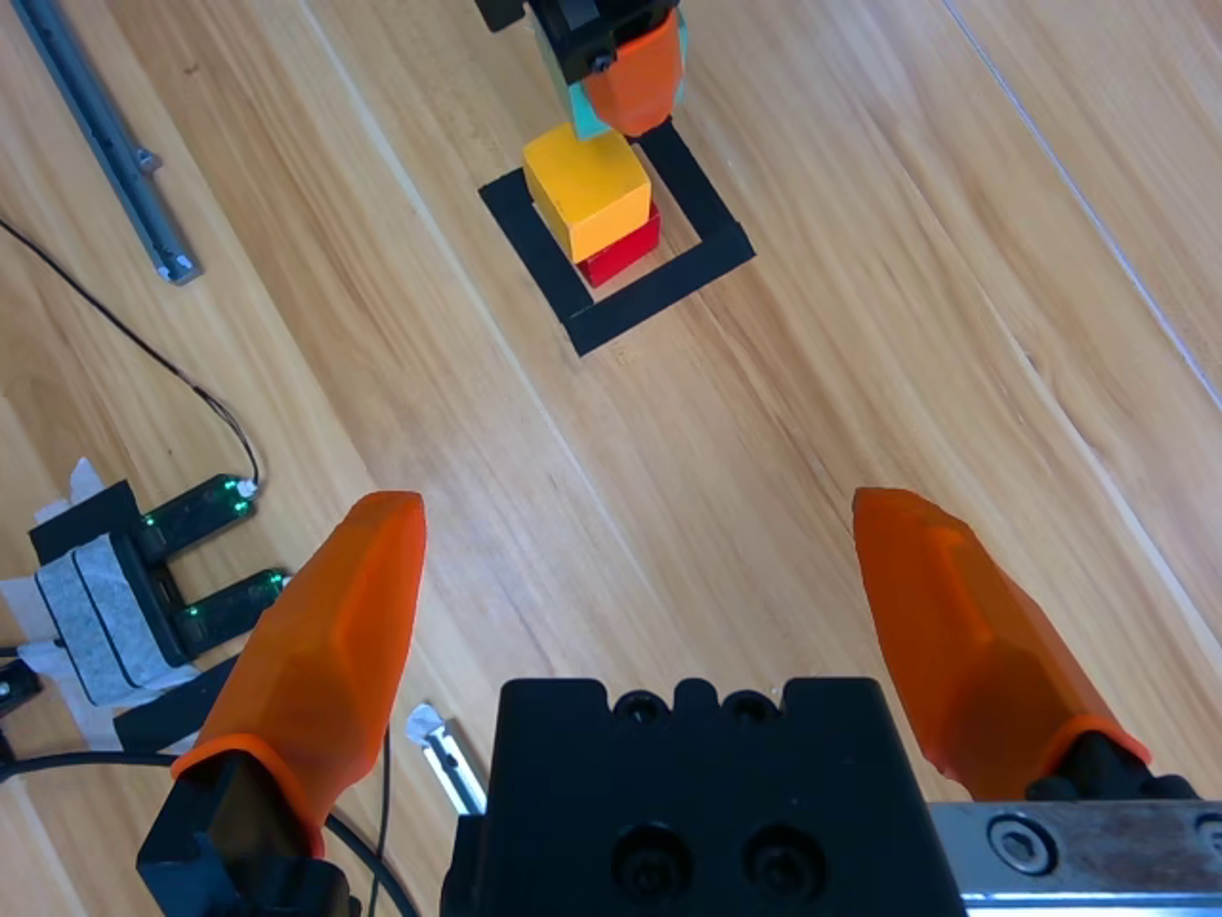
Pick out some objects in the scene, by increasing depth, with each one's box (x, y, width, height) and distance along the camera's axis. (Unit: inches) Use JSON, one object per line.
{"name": "metal rail", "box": [930, 800, 292, 117], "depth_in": 2.9}
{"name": "yellow cube", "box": [523, 122, 128, 142], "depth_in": 11.7}
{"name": "red cube", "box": [577, 201, 86, 87], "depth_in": 14.0}
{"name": "silver metal connector", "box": [407, 703, 80, 113], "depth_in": 14.0}
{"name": "metal rail", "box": [13, 0, 187, 285], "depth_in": 14.6}

